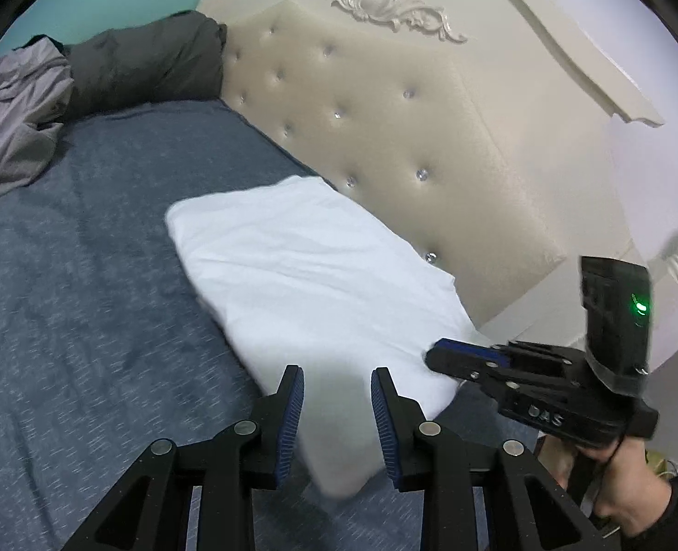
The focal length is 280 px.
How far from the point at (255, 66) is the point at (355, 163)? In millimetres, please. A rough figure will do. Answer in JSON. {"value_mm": 385}
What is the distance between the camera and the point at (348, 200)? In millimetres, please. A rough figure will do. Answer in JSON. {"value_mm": 352}
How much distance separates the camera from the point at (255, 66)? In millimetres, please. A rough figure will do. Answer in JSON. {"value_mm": 517}
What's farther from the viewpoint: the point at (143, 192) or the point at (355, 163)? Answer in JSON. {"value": "point at (355, 163)"}
